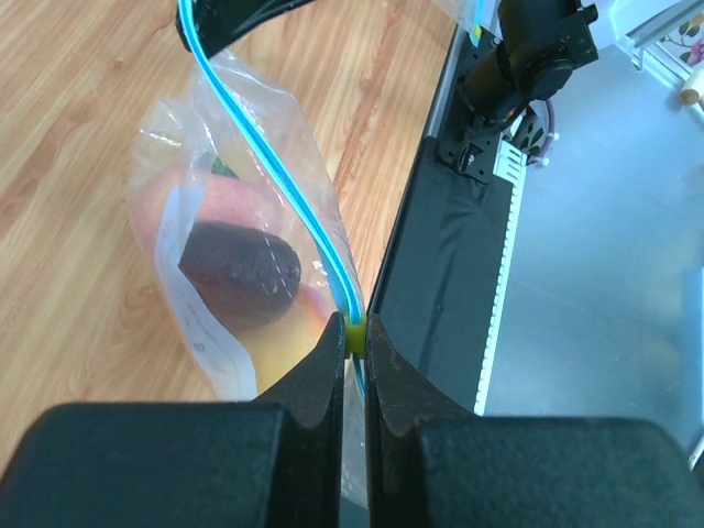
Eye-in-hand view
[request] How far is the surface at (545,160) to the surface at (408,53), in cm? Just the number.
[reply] 19.9
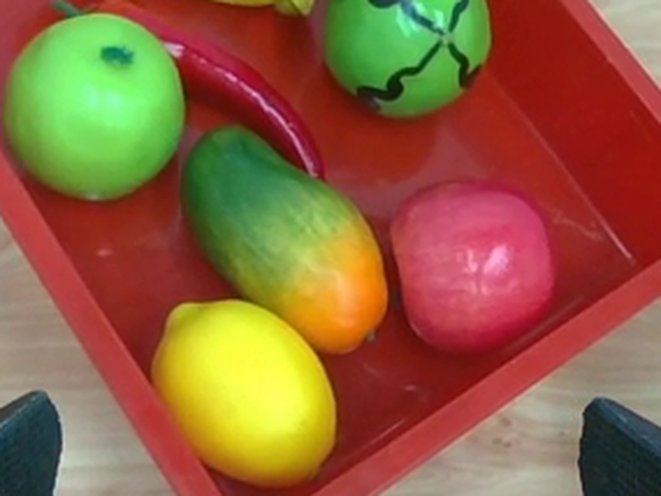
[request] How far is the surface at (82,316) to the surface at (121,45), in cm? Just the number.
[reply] 12.3
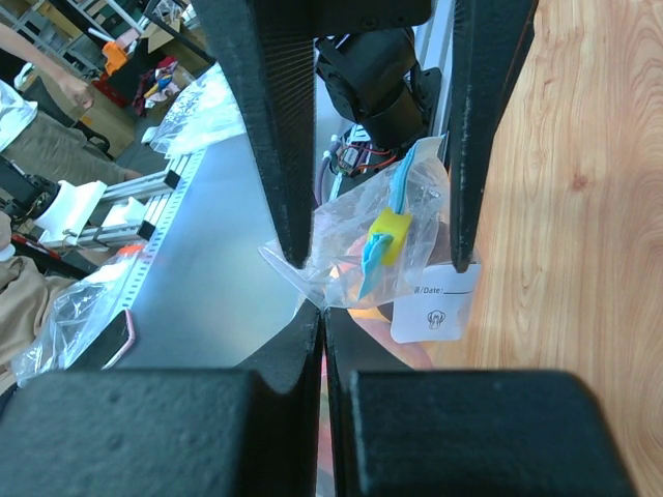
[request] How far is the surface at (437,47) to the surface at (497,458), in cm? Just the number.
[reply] 58.3
